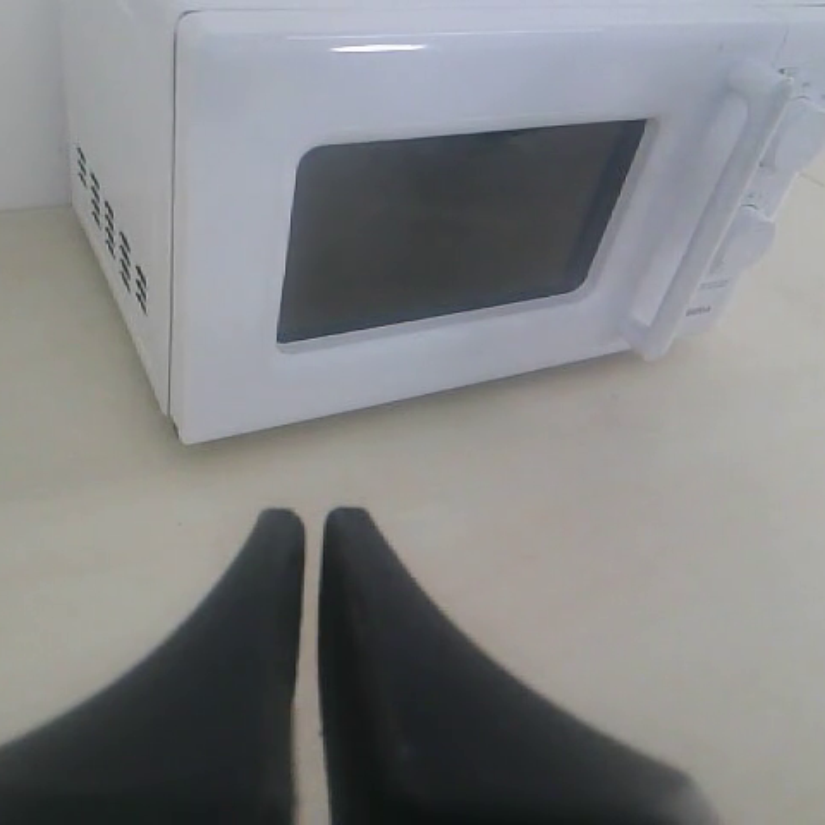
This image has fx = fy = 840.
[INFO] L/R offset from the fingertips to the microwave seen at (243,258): left by 4.3 centimeters
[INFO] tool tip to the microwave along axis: 31.8 centimeters
